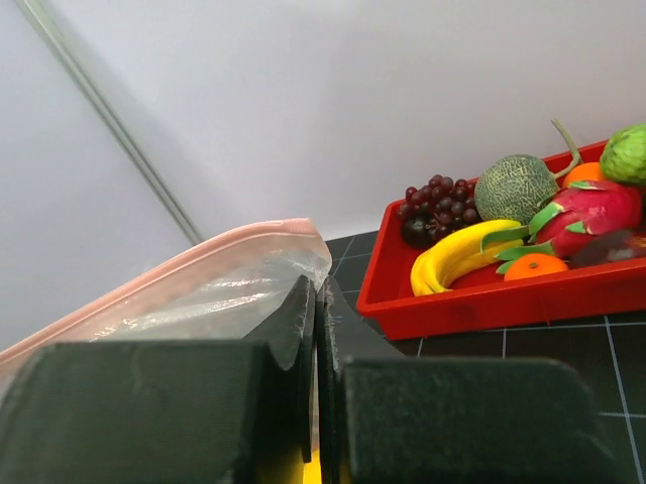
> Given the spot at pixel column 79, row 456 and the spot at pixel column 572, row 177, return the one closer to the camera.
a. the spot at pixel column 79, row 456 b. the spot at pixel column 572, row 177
a
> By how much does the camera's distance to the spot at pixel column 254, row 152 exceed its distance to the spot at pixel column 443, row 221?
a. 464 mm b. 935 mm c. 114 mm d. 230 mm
d
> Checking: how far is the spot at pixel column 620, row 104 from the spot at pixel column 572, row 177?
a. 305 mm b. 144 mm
b
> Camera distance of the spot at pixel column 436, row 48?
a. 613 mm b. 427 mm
a
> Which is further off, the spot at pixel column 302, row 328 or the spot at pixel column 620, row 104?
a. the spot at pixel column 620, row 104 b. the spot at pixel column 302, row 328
a
